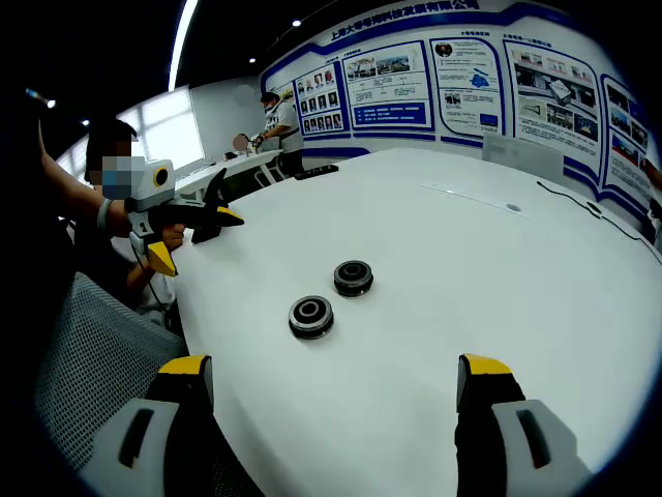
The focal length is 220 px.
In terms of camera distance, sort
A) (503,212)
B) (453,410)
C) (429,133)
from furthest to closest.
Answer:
(429,133) > (503,212) > (453,410)

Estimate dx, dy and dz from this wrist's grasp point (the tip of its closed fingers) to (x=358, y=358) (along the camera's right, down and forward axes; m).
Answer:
(0.016, 0.025, 0.045)

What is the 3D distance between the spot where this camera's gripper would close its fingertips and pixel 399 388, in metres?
0.064

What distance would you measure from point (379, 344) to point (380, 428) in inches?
3.00

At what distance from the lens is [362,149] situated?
2680 millimetres

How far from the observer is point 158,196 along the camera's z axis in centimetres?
22.4

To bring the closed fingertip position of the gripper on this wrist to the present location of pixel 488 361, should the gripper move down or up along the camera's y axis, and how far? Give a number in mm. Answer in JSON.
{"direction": "up", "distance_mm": 18}

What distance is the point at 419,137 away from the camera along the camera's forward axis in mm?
1999

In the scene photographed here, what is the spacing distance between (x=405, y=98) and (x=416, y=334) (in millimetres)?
2505

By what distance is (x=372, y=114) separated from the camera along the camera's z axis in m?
2.247

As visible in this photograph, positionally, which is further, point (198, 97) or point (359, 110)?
point (198, 97)

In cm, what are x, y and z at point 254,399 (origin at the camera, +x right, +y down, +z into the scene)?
(-6.7, 11.9, 14.4)

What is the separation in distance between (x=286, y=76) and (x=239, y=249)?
411.2 cm

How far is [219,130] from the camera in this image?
347.3 centimetres

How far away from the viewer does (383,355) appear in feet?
0.555

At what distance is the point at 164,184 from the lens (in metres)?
0.226

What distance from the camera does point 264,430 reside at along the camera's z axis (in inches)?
4.76

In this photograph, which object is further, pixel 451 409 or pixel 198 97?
pixel 198 97

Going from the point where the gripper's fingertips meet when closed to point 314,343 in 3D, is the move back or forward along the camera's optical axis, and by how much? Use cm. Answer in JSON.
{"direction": "forward", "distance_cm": 6.4}

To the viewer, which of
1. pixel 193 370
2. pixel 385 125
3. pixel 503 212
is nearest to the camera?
pixel 193 370

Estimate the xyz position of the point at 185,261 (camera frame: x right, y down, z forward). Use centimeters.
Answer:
(-28.9, 1.1, 35.3)

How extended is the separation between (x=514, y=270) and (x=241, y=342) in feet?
1.117

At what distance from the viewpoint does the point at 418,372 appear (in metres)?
0.150

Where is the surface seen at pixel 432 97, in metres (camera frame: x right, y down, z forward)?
(0.976, -1.577, 1.604)

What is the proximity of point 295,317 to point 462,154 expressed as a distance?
230.0cm

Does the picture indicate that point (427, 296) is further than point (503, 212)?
No

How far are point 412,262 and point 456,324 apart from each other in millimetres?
106
